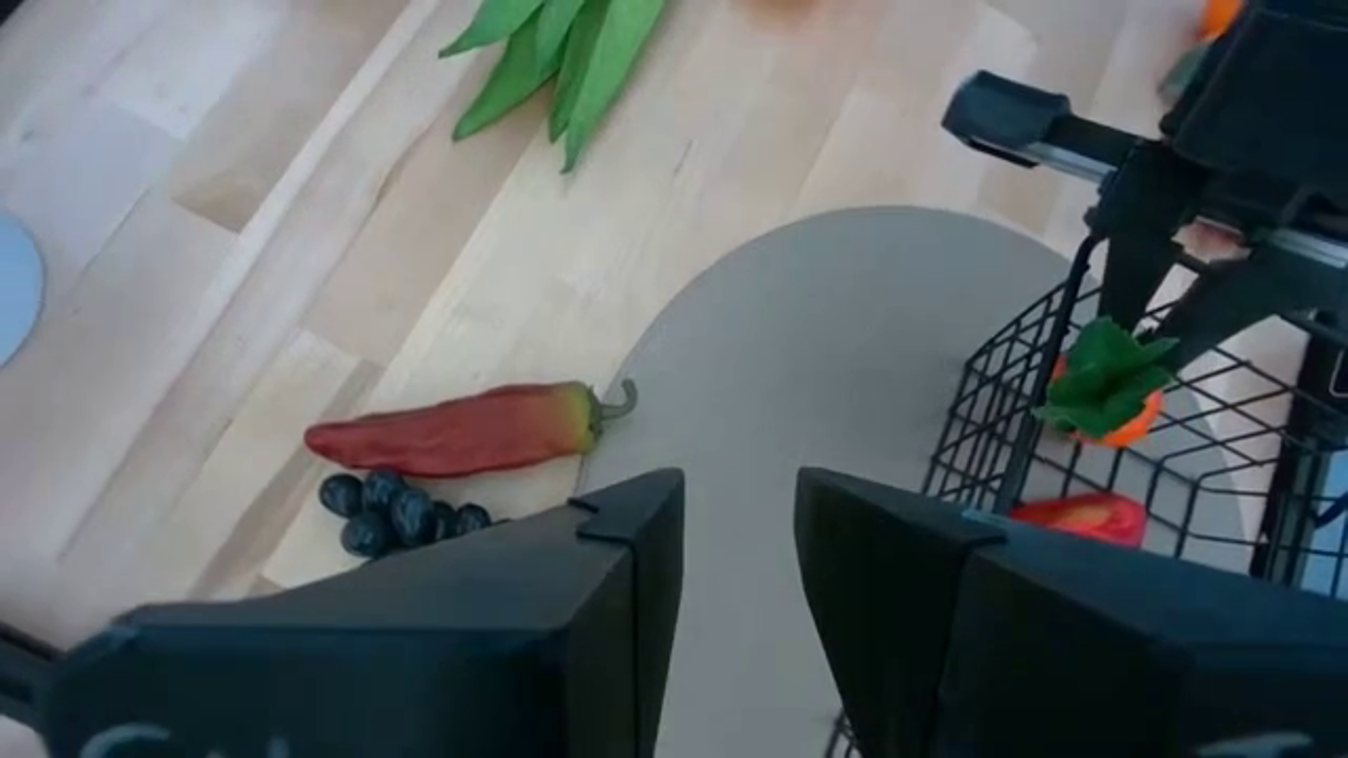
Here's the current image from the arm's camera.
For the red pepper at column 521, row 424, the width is 0.033 m.
